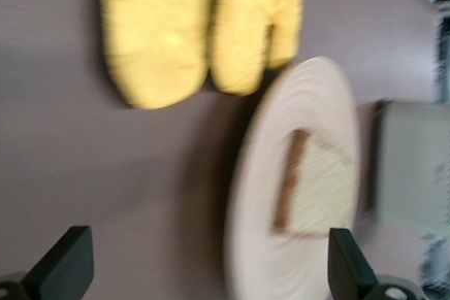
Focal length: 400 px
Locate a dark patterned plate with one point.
No dark patterned plate in this image.
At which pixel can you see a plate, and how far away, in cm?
(262, 280), 41.6 cm
